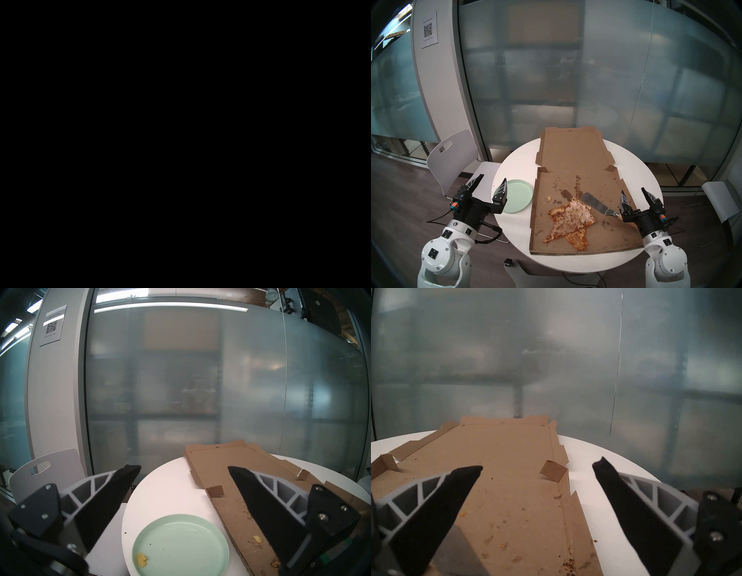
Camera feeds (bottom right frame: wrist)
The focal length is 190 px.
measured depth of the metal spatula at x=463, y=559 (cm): 20.7
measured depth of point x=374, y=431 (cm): 92.7
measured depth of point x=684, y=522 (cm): 6.8
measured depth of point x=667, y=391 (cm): 81.4
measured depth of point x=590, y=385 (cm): 82.5
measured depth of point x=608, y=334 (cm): 76.0
